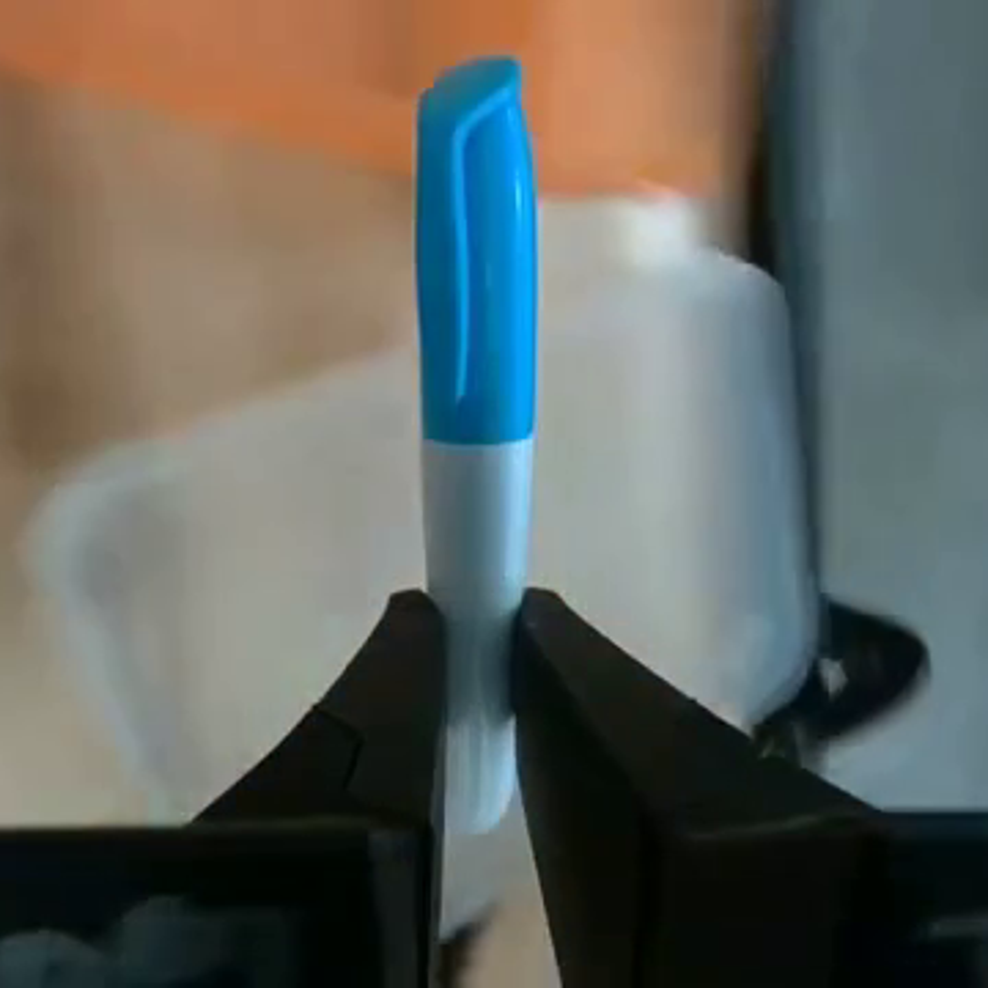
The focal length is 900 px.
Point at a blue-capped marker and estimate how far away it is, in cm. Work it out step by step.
Position in the image: (476, 160)
Opposite edges: (424, 445), (531, 445)
Size in the image = 531 - 424 = 107 px
Physical size: about 1.1 cm
Depth = focal length * physical size / size in the image = 900 * 1.1 / 107 = 9.3 cm
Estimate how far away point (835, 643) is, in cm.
36.2
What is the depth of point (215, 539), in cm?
23.3
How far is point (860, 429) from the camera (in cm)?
42.0
